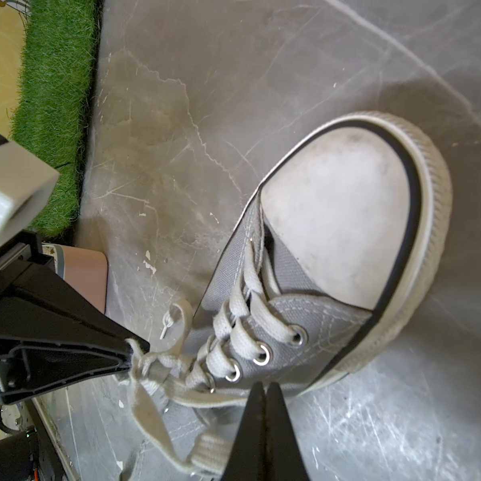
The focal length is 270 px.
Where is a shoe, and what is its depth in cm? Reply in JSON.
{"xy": [322, 277], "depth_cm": 9.9}
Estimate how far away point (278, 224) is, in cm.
11.3
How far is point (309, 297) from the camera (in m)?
0.102
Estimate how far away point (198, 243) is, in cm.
21.2
